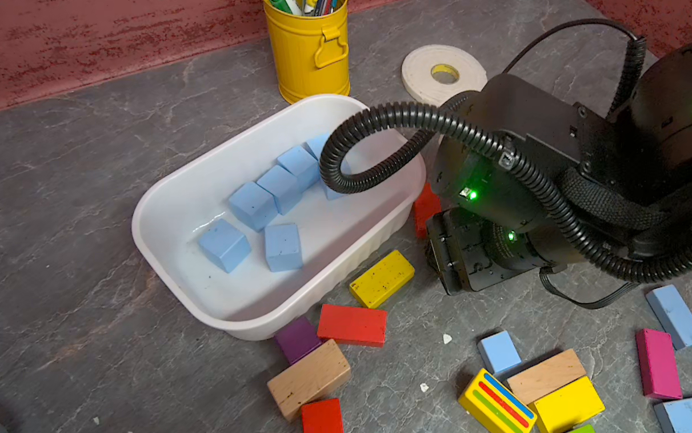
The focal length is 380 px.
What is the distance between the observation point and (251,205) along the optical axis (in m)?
0.401

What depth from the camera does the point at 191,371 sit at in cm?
34.9

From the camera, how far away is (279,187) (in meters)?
0.412

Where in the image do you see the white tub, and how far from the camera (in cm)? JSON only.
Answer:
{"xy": [185, 215], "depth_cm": 40.2}

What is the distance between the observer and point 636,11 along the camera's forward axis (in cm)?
63.6

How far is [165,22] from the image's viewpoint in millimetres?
551

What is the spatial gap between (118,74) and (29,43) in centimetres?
8.4

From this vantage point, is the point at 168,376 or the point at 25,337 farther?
the point at 25,337

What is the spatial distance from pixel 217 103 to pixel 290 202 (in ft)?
0.588

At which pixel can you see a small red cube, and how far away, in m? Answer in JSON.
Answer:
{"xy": [322, 421], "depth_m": 0.294}

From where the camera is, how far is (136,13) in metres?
0.529

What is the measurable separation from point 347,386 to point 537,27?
62.0 cm

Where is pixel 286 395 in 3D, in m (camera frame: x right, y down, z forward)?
(-0.044, 0.131, 0.305)

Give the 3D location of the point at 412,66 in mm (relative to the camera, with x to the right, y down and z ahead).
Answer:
(98, -197, 550)

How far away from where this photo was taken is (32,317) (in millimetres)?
382

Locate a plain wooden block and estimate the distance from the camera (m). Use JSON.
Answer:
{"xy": [309, 378], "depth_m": 0.311}

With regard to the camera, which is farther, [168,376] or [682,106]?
[168,376]

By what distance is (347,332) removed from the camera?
345 millimetres

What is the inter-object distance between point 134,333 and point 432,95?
1.370 ft
